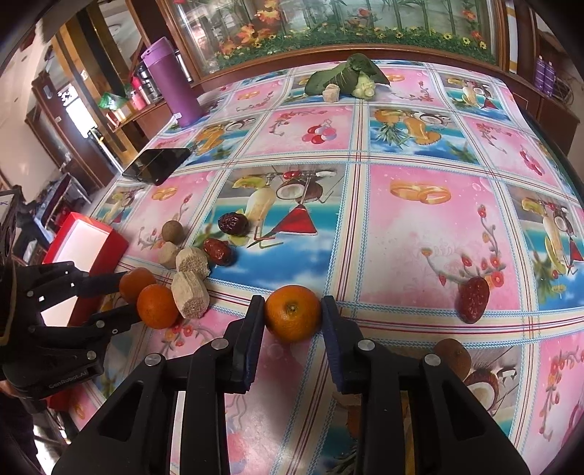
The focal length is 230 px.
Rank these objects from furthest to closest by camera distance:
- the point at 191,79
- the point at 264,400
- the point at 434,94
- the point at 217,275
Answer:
the point at 191,79
the point at 434,94
the point at 217,275
the point at 264,400

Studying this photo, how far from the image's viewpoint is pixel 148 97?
118.7 centimetres

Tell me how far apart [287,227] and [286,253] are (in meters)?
0.02

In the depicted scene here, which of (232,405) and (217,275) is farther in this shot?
(217,275)

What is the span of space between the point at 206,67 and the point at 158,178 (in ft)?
4.30

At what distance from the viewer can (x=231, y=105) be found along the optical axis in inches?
15.53

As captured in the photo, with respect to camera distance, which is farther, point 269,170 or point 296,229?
point 269,170

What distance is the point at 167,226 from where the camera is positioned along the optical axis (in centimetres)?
18.4

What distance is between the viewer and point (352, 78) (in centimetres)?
25.3

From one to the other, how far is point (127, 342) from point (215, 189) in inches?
7.00

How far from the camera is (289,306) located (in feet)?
0.35

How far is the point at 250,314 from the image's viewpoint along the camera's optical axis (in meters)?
0.10

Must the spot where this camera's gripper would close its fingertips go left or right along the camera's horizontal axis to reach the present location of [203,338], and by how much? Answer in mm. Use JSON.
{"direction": "left", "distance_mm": 61}

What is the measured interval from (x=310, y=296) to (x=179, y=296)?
8.7 centimetres

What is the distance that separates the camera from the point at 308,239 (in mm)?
160

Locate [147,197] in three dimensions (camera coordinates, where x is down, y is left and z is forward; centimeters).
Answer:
(-6.5, 20.2, 26.8)

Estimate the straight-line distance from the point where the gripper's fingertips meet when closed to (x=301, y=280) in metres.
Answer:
0.02

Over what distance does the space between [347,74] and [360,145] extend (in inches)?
6.22

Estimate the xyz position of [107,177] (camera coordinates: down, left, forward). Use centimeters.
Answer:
(-109.4, 298.9, 264.3)

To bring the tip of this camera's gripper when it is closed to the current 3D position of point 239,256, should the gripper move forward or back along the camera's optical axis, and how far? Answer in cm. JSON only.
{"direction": "forward", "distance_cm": 3.8}

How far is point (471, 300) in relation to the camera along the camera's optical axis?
9.2cm

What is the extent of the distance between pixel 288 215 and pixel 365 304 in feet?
0.30

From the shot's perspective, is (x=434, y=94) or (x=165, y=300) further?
(x=434, y=94)

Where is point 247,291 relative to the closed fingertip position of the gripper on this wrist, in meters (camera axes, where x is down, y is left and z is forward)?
(-0.004, 0.030, 0.020)

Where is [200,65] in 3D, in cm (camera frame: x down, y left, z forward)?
(-113.7, 57.2, 100.9)

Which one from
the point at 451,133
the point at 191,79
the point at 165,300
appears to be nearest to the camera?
the point at 165,300

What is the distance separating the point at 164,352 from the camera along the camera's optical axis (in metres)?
0.14
